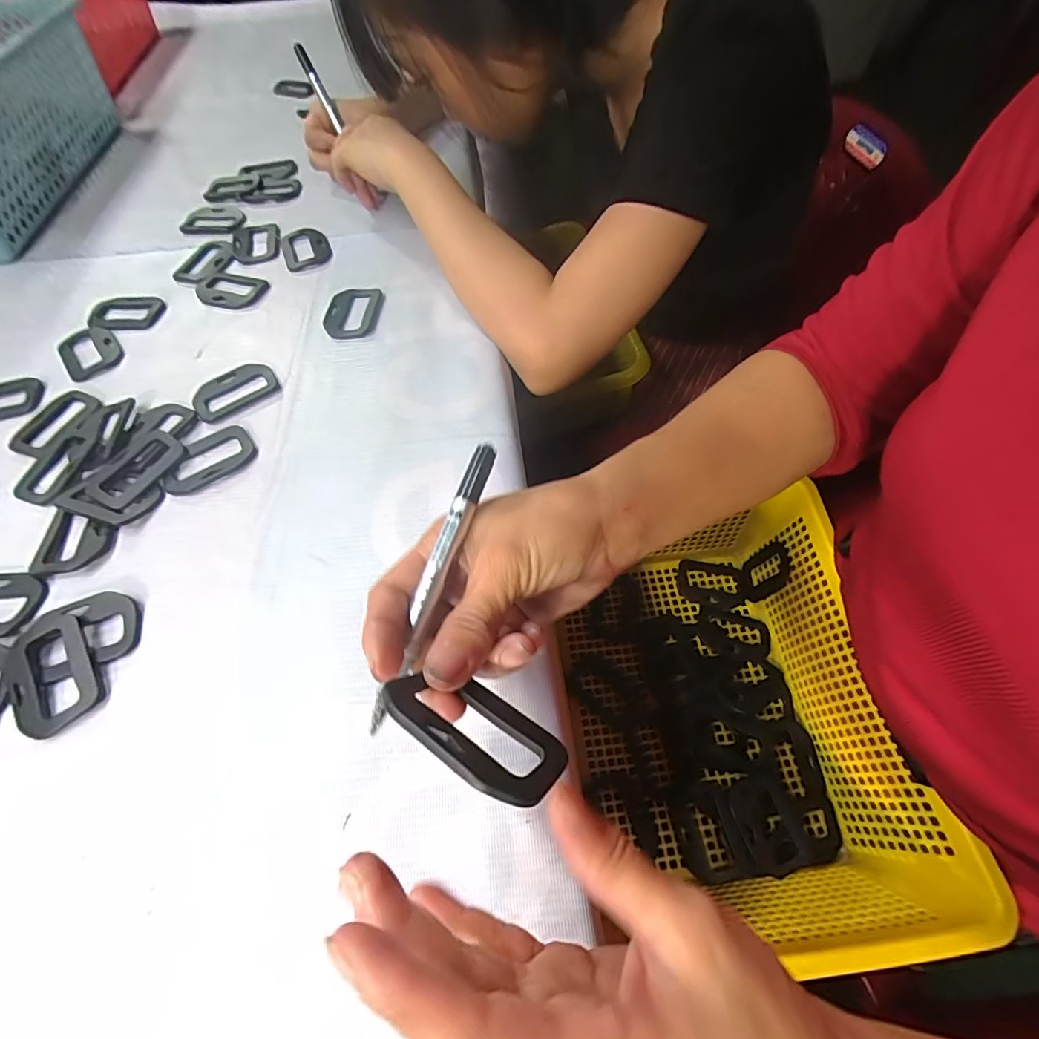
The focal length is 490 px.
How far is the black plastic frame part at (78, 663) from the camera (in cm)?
26.1
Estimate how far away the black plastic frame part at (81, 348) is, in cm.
40.4
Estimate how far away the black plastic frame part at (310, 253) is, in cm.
47.1
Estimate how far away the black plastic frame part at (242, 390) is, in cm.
37.4
